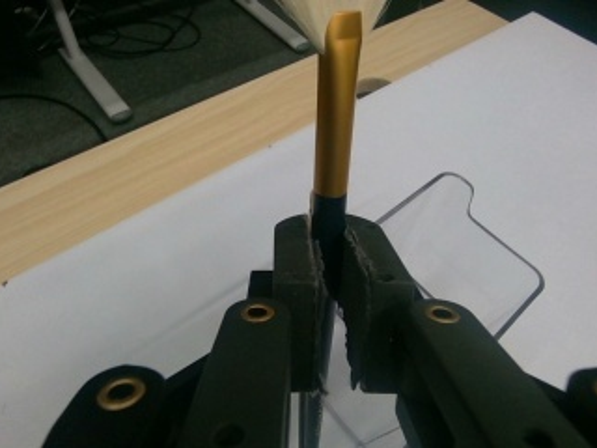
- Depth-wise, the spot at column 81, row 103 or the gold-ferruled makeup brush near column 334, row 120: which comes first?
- the gold-ferruled makeup brush near column 334, row 120
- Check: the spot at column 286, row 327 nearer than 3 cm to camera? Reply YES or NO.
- NO
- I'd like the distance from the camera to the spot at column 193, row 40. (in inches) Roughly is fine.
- 60 in
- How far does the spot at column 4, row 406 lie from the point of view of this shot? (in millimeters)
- 202 mm
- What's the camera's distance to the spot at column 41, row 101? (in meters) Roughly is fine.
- 1.27 m
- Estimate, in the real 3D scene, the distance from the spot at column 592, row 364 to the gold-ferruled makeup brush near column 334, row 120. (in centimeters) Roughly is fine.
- 25 cm
